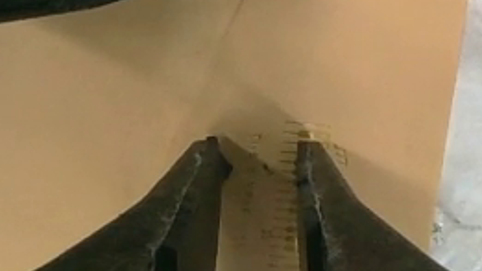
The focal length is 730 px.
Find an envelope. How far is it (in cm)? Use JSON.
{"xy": [327, 41], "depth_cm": 14.7}
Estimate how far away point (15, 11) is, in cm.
8.2
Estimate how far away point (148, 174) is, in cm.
15.6
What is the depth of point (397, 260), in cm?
8.6
